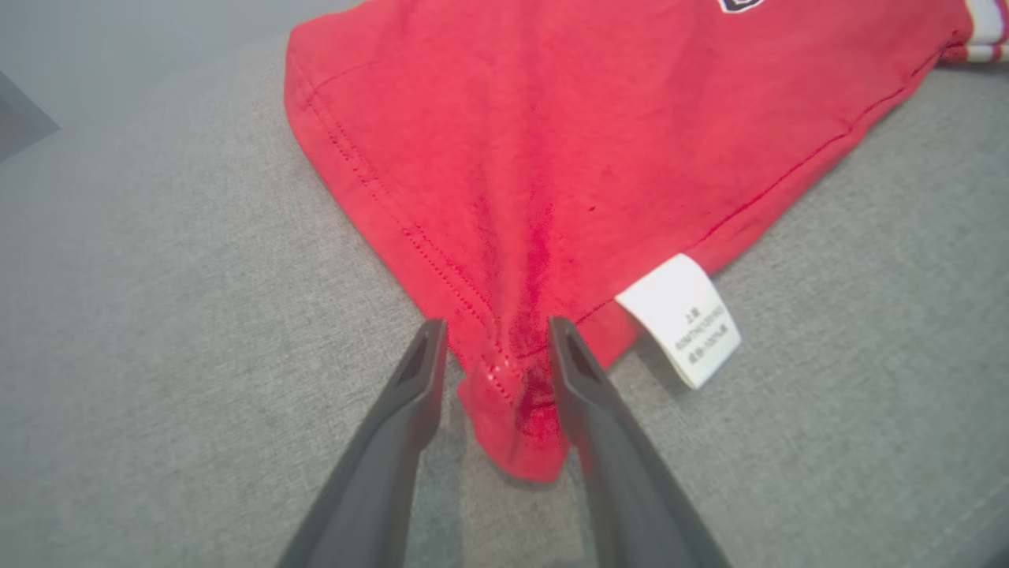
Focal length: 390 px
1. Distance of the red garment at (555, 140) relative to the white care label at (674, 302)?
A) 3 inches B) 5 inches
A
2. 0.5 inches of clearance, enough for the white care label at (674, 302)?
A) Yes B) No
B
